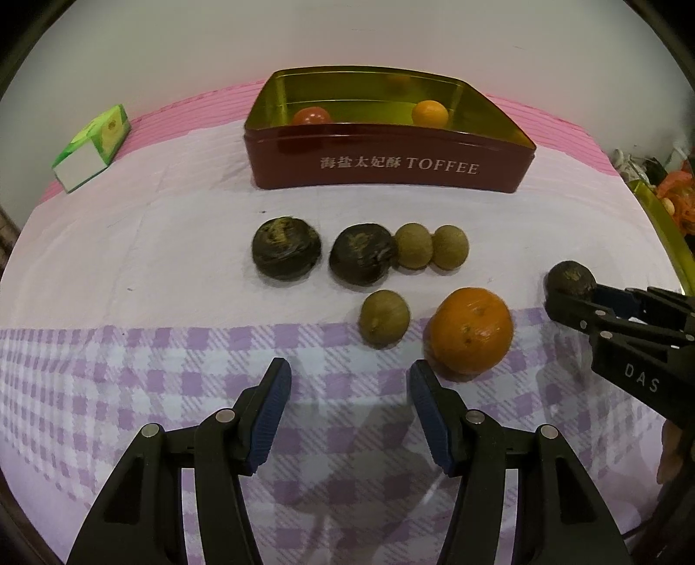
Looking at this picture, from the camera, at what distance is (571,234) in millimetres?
183

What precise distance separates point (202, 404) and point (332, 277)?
3.88 inches

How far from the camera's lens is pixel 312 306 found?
0.140 metres

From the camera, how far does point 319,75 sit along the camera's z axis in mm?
232

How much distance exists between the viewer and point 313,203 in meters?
0.176

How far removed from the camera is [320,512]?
9.2cm

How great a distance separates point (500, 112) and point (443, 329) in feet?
0.791

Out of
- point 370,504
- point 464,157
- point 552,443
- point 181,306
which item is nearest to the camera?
point 552,443

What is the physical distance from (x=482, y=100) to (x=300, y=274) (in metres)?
0.278

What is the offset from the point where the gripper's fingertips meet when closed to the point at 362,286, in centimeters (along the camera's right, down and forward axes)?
(0.8, -3.9, 1.6)

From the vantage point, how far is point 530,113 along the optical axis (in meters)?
0.319

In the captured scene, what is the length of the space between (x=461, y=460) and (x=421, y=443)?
57 mm

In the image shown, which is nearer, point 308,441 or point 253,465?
point 253,465

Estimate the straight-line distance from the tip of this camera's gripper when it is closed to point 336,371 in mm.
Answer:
8

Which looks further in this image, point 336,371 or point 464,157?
point 464,157

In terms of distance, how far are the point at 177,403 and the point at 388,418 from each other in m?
0.108

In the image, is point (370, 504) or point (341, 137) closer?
point (370, 504)

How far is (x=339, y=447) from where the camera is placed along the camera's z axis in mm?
108

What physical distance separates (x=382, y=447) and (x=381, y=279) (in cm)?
8.9

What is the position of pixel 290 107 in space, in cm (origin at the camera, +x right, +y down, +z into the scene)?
(-7.0, -22.2, 25.7)

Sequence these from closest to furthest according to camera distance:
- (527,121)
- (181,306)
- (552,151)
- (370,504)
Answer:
1. (370,504)
2. (181,306)
3. (552,151)
4. (527,121)

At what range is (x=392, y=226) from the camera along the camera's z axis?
16.8cm

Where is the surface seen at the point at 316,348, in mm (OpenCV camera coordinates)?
(-16, 27, 129)

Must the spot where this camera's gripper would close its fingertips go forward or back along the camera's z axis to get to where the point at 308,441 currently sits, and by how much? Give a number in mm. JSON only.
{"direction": "back", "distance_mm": 22}

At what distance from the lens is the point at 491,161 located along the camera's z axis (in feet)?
0.555

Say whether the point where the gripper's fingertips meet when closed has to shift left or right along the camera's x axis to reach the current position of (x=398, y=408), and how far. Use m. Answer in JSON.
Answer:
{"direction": "right", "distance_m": 0.024}

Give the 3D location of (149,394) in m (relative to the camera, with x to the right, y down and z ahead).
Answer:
(-0.110, 0.056, 0.110)
